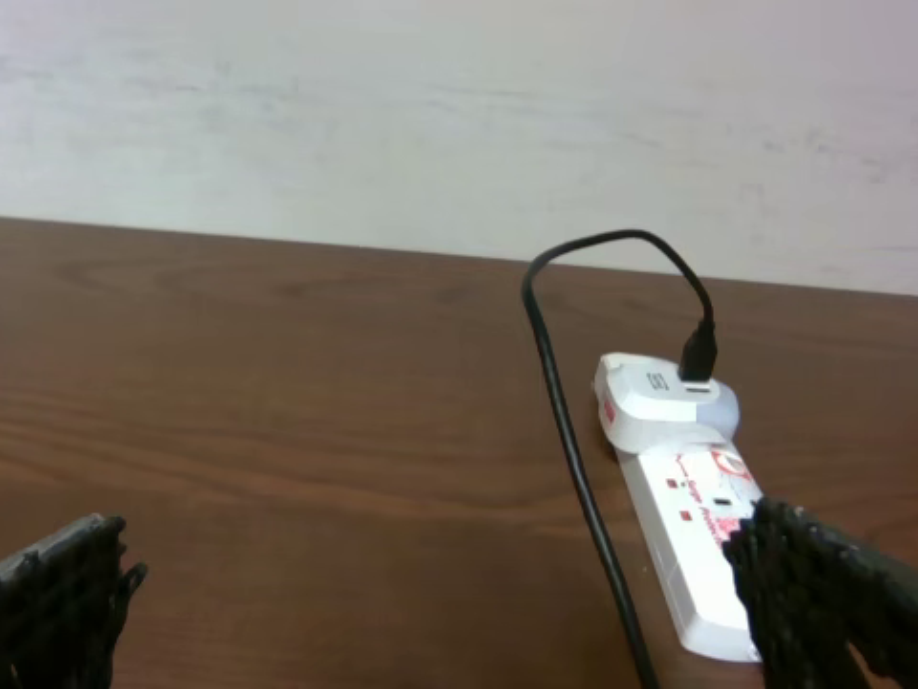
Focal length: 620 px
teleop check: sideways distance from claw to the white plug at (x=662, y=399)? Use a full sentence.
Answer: I need to move sideways to line up with the white plug at (x=662, y=399), and the move is 13 cm right.
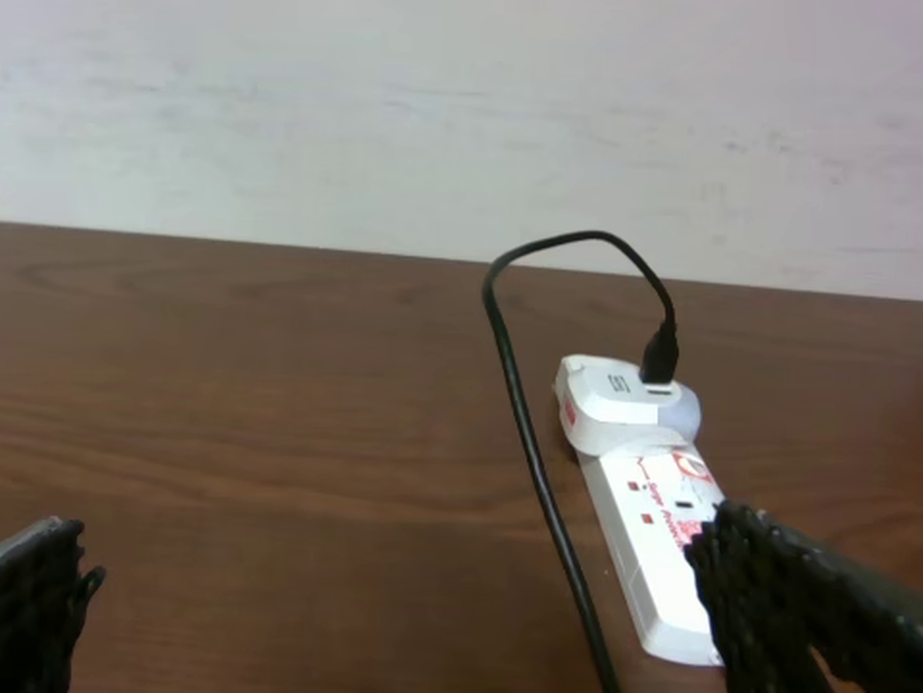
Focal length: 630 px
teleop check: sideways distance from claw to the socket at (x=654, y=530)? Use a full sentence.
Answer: I need to move sideways to line up with the socket at (x=654, y=530), and the move is 13 cm right.
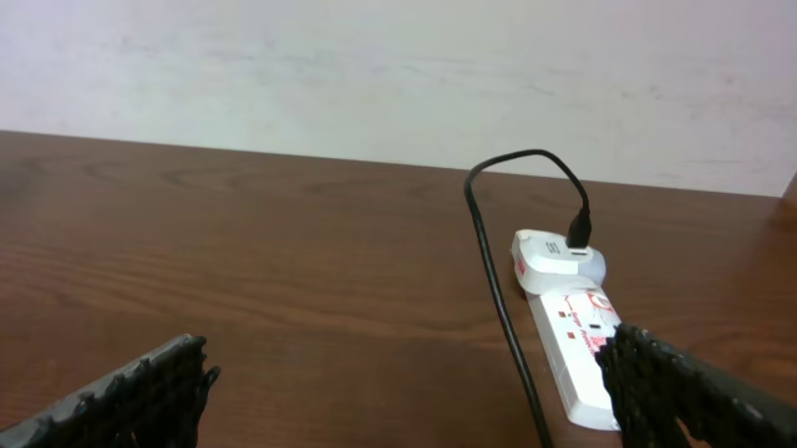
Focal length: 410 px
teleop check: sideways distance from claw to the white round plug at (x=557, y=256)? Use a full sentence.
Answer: I need to move sideways to line up with the white round plug at (x=557, y=256), and the move is 13 cm right.
